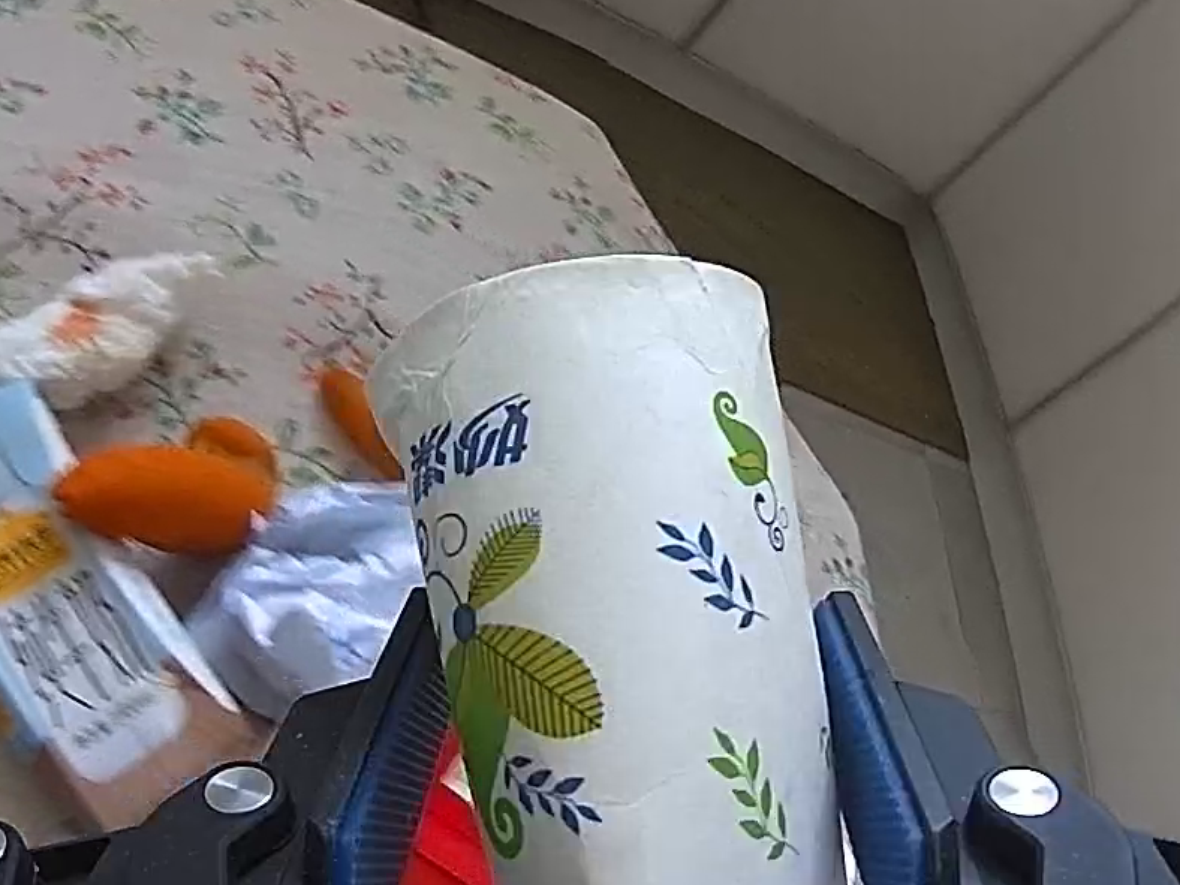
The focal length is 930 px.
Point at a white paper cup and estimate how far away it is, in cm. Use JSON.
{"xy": [583, 421], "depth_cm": 9.4}
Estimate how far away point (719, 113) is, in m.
1.100
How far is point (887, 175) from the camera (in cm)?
117.3
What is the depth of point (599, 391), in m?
0.095
